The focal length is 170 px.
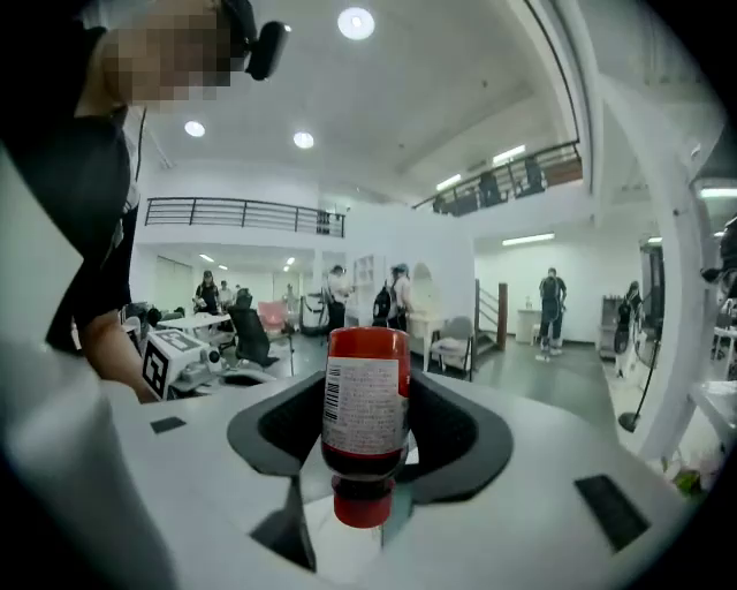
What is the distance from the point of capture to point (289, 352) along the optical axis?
5.984ft

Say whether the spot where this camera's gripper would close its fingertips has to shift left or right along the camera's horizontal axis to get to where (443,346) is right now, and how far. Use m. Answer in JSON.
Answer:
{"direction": "right", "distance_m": 0.872}

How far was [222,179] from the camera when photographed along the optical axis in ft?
12.168

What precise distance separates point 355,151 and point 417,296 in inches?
193.56

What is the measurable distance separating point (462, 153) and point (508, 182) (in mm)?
2801

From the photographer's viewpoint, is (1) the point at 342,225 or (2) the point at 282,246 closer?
(2) the point at 282,246

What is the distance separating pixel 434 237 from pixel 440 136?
4143mm

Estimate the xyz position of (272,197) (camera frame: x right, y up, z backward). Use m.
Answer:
(-2.901, 2.759, -4.483)

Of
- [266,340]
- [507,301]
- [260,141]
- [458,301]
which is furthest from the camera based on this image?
[260,141]

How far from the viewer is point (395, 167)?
532.0 centimetres

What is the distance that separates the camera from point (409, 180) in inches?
234.07

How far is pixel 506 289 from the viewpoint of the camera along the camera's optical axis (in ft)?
9.057

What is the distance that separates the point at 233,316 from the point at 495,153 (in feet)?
25.487

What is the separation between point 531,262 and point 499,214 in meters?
1.419

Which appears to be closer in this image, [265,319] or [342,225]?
[265,319]

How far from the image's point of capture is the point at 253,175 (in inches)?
165.17

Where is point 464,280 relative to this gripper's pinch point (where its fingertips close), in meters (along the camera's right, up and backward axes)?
(1.261, 0.173, -2.021)

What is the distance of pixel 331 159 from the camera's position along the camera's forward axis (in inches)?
187.38

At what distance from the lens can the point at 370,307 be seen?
3.608 meters

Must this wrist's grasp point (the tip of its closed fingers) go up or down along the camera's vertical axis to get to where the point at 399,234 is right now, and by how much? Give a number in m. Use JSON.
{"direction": "up", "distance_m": 1.065}

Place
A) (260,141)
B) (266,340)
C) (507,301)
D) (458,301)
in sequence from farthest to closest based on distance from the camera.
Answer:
(260,141) > (507,301) > (458,301) > (266,340)

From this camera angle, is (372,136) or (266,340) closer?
(266,340)

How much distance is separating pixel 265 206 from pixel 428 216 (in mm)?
4527

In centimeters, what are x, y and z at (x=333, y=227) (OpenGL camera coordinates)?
(-116.0, 201.1, -540.5)

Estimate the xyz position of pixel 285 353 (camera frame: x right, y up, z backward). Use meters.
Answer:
(-0.928, -0.700, -1.753)

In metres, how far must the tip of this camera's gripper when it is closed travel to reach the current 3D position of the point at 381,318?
2.369

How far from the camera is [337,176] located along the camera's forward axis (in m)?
5.552
